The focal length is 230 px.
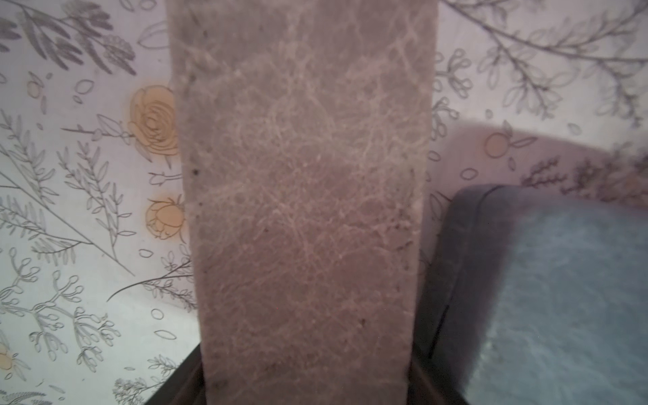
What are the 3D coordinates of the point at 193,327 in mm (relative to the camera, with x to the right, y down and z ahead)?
(-62, 56, 115)

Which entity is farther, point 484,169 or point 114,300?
point 114,300

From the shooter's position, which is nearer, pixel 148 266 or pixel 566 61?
pixel 566 61

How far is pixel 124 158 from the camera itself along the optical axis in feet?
0.330

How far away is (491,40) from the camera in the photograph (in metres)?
0.082

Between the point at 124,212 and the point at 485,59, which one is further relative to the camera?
the point at 124,212

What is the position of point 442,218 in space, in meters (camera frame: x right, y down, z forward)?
(0.054, 0.004, 0.096)

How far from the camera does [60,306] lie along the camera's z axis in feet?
0.390

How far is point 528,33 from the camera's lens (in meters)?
0.081

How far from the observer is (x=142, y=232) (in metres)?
0.107

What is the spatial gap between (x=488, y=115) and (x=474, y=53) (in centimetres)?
2.2

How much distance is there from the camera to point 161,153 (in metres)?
0.099

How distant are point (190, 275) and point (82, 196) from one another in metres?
0.061

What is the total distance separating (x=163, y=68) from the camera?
9.2 cm

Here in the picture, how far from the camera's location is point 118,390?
0.127m

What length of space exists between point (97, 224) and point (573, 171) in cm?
20.7

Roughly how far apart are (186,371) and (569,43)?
0.164 metres
